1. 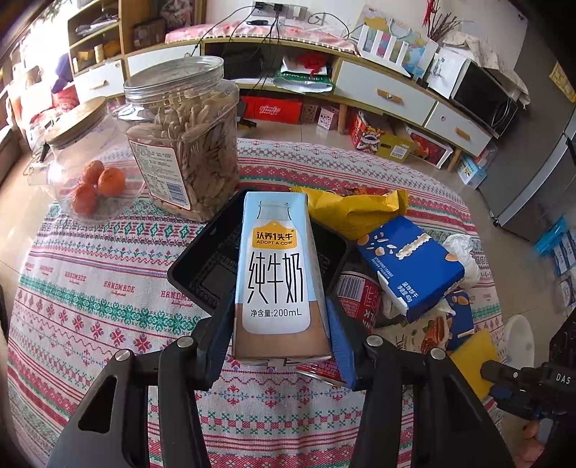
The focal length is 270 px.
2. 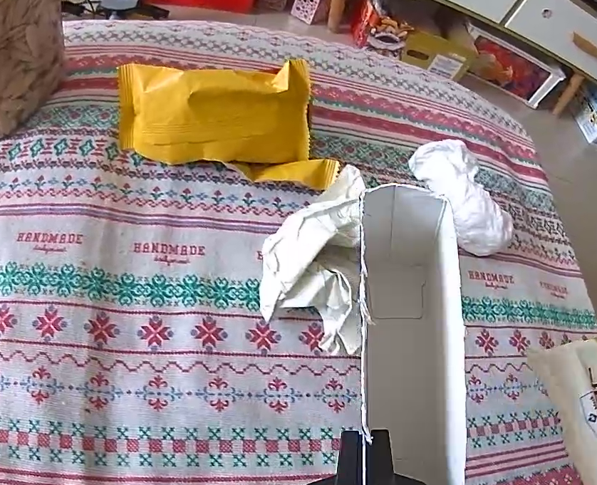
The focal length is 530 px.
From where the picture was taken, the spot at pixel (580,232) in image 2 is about 99.4cm away.
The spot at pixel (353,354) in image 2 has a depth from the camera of 25.7cm.
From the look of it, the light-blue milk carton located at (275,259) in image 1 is 11.2cm from the camera.
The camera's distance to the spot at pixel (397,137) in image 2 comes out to 37.0cm.
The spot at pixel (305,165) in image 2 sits 31.2cm from the camera.
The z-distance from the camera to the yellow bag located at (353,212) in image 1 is 21.2cm.
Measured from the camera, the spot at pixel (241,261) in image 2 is 27.6cm away.
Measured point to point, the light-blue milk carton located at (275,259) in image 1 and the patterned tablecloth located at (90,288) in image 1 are 21.3cm apart.
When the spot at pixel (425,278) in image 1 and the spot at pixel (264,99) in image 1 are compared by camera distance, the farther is the spot at pixel (264,99) in image 1.
